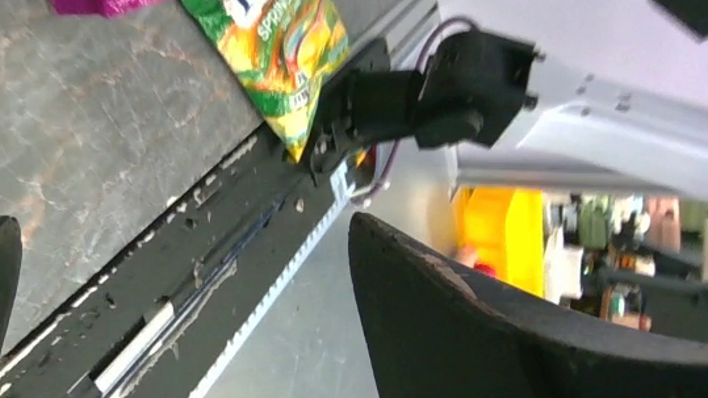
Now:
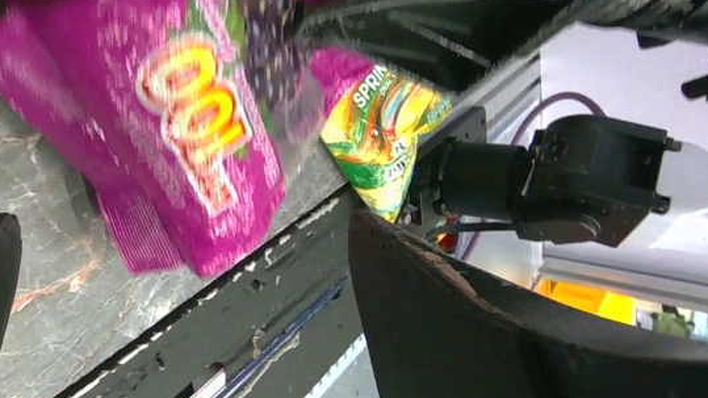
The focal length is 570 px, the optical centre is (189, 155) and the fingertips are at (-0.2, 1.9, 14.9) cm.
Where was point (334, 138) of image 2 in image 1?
[241, 66]
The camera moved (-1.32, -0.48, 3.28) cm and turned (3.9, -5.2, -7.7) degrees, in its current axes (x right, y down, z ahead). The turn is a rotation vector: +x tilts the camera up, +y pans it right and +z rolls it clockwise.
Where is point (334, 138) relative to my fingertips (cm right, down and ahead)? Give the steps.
Same point in image 1: (241, 66)
Lens distortion: small
Without the rotation = (241, 66) rotated by (-3.9, 5.2, 7.7) degrees = (302, 116)
Disparity in x = 302 - 334 = -32 px
Pixels from centre = 302 - 189 = 113 px
Depth = (focal length · move right - pixels from centre · move ahead) / disparity = (570 · (-1.32) - 113 · 3.28) / (-32) = (-752.4 - 370.64) / (-32) = -1123.04 / (-32) = 35.1 cm
Right of the camera = (x - centre x) · depth / focal length = (334 - 189) · 35.1 / 570 = 8.9 cm
Down from the camera = (y - centre y) · depth / focal length = (138 - 155) · 35.1 / 570 = -1.0 cm
Offset = (right, down, depth) - fingertips = (8.9, -1.0, 35.1) - (-0.2, 1.9, 14.9) = (9.1, -2.9, 20.2) cm
Between the fingers? no
